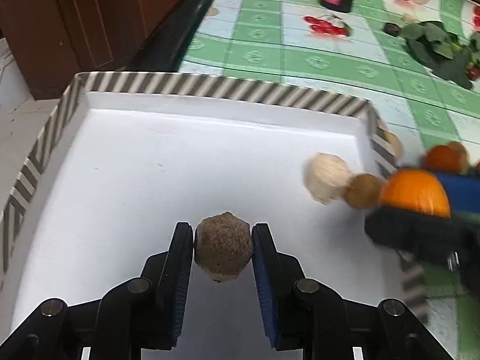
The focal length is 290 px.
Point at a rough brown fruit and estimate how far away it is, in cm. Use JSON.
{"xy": [223, 254], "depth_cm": 10.6}
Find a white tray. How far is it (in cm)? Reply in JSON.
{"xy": [140, 140], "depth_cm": 19.9}
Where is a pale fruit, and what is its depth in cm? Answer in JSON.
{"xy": [328, 177], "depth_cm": 16.9}
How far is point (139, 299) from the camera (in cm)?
7.2
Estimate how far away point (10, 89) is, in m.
1.300
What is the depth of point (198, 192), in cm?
17.9
